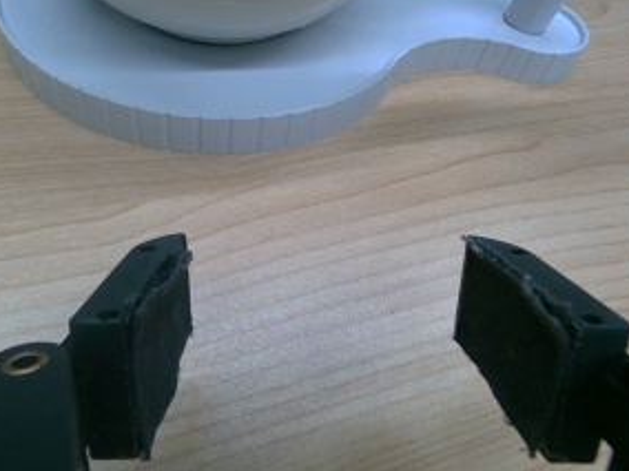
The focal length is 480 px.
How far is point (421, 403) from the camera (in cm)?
12.5
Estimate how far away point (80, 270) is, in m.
0.135
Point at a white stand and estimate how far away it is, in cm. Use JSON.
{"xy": [253, 87], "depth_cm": 17.0}
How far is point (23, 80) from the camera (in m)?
0.176
